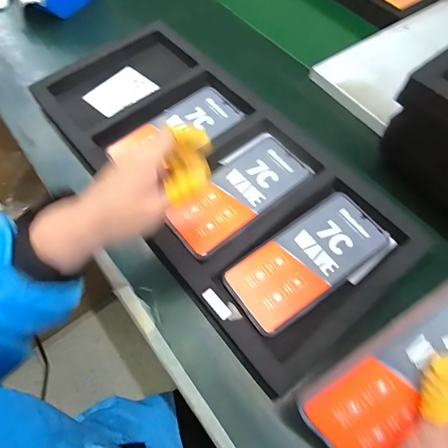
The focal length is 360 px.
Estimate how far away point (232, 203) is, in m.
0.398
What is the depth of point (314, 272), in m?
0.357
